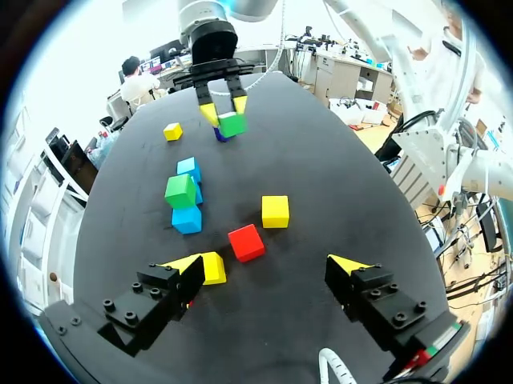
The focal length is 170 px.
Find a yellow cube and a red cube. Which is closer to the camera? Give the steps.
Yellow cube: at (275, 206), depth ≈ 19.3 cm
Red cube: at (248, 247), depth ≈ 16.8 cm
Compare the depths: 16.8 < 19.3
Closer to the camera: red cube
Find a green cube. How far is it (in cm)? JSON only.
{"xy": [180, 190], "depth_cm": 17.6}
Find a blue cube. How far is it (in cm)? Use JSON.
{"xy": [186, 219], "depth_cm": 18.6}
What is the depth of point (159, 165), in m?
0.292
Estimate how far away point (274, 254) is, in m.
0.191
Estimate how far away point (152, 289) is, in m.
0.053
